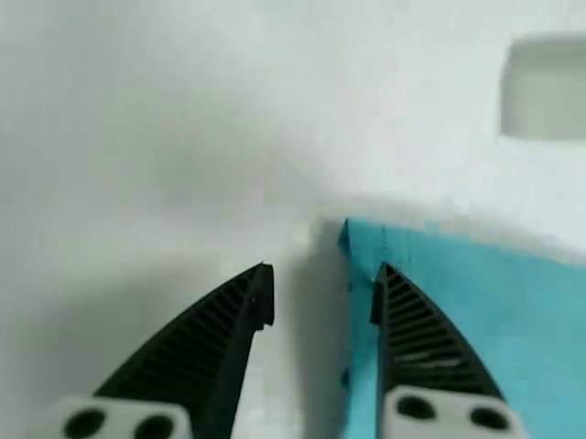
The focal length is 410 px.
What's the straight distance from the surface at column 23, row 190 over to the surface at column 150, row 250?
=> Just about 2.0 inches.
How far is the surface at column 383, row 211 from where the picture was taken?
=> About 5.9 inches.
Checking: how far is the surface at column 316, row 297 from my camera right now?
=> The camera is 6.0 inches from the surface at column 316, row 297.
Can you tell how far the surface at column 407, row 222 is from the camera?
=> The depth is 5.9 inches.
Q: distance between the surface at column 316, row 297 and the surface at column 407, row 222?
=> 1.7 inches or so.
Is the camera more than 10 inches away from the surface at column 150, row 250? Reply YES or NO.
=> NO
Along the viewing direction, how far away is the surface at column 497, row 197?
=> The depth is 5.8 inches.
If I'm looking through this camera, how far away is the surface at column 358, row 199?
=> The surface at column 358, row 199 sits about 5.9 inches away.
